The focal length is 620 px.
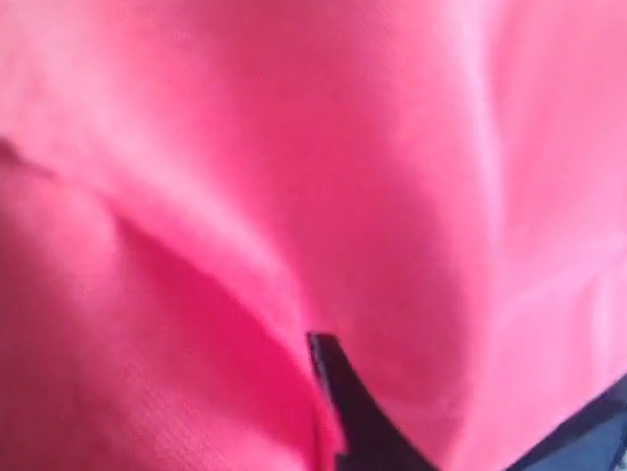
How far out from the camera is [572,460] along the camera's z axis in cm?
55.0

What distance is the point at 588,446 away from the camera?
0.55 metres

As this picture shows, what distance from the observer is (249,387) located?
0.311ft

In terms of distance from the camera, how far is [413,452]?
0.260 feet

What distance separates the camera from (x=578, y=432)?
1.761ft
